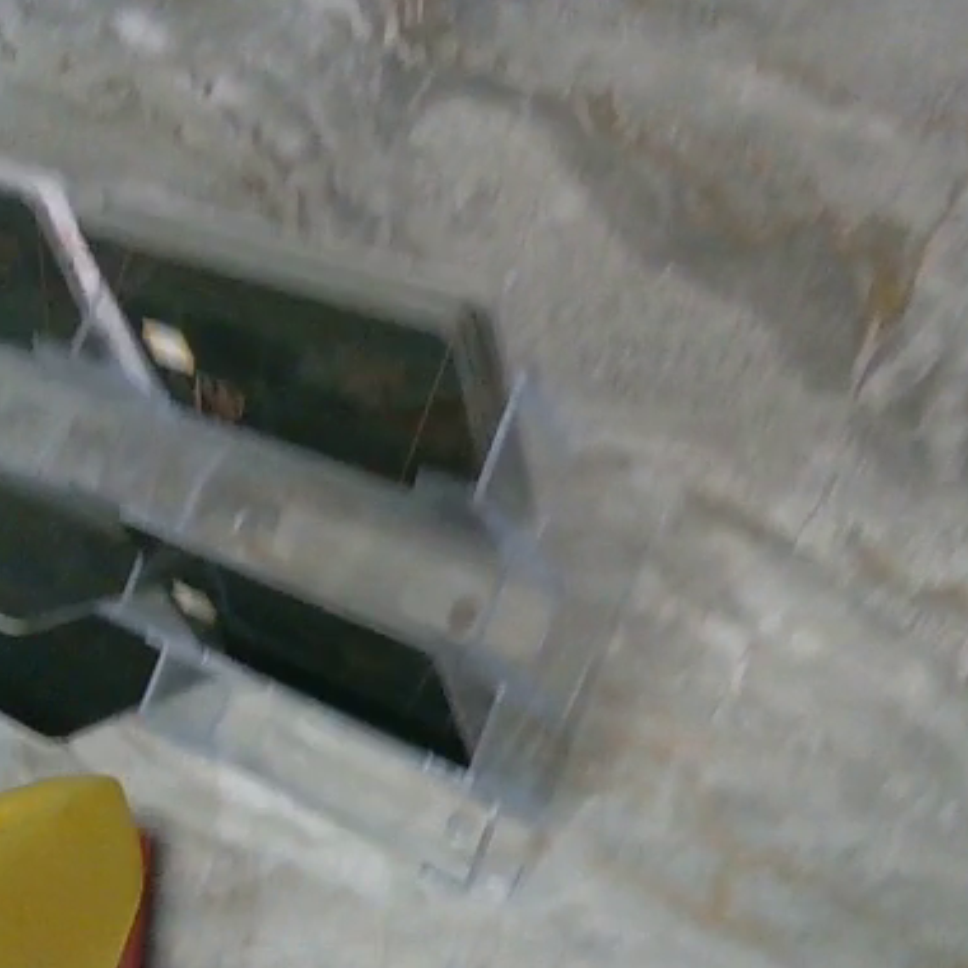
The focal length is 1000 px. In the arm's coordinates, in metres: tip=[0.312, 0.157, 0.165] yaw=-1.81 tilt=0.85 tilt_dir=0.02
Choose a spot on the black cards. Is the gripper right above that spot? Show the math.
Black cards: pixel (291, 365)
Going straight down, the gripper lands at: (808, 822)
Gap right in the image ~ -0.075 m
Gap up in the image ~ 0.080 m
Image right, in the arm's axes = (cos(yaw), sin(yaw)) = (cos(-1.81), sin(-1.81)) = (-0.237, -0.972)
Image up, in the arm's axes = (-sin(yaw), cos(yaw)) = (0.972, -0.237)
Move = gap right * image right + gap up * image up = -0.075 * (-0.237, -0.972) + 0.080 * (0.972, -0.237) = (0.096, 0.054) m
New position = tip + move = (0.312, 0.157) + (0.096, 0.054) = (0.408, 0.211) m
Length of the move = sqrt(0.096**2 + 0.054**2) = 0.110 m
Lined up (within 0.02 m)? 0.110 >= 0.02, so no
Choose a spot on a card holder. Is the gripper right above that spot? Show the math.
Card holder: pixel (329, 518)
Going straight down, the gripper lands at: (808, 822)
Gap right in the image ~ -0.129 m
Gap up in the image ~ 0.084 m
Image right, in the arm's axes = (cos(yaw), sin(yaw)) = (cos(-1.81), sin(-1.81)) = (-0.237, -0.972)
Image up, in the arm's axes = (-sin(yaw), cos(yaw)) = (0.972, -0.237)
Move = gap right * image right + gap up * image up = -0.129 * (-0.237, -0.972) + 0.084 * (0.972, -0.237) = (0.112, 0.105) m
New position = tip + move = (0.312, 0.157) + (0.112, 0.105) = (0.424, 0.262) m
Length of the move = sqrt(0.112**2 + 0.105**2) = 0.154 m
Lined up (within 0.02 m)? 0.154 >= 0.02, so no
